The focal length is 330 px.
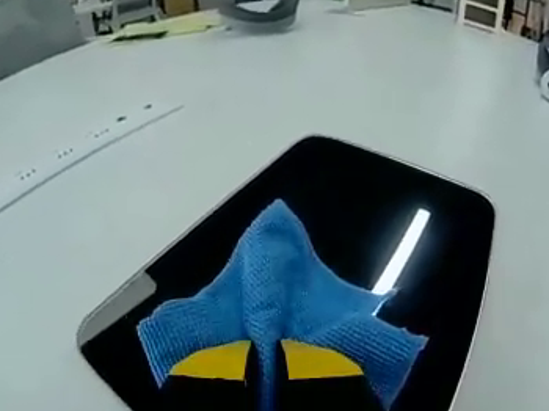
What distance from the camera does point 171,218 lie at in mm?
199

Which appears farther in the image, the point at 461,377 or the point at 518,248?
the point at 518,248

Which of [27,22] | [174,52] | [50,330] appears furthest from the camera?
[27,22]

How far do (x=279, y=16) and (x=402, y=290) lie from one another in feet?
1.977

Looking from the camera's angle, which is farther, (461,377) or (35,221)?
(35,221)

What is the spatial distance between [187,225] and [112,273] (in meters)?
0.054

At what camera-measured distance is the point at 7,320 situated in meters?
0.134

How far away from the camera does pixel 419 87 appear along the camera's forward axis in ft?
1.229

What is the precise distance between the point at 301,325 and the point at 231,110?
0.240 m

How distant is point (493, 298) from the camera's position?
0.486 feet

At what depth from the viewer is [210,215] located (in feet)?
0.634

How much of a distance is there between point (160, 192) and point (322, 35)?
518mm

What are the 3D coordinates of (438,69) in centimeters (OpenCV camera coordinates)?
(26.1, -21.0, 44.5)

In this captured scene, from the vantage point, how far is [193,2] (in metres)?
3.866

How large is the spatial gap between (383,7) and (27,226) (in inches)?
51.42

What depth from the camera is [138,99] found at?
1.141 ft

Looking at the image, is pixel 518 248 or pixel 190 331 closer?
pixel 190 331

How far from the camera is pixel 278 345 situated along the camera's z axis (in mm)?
108

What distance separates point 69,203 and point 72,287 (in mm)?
82

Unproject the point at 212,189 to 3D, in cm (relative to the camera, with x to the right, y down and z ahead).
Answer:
(-4.2, -1.1, 22.1)

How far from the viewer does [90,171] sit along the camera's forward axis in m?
0.241

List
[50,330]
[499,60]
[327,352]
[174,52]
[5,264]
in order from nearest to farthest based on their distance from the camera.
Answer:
[327,352] < [50,330] < [5,264] < [174,52] < [499,60]

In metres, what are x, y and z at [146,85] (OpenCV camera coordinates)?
(-0.164, -0.155, 0.387)
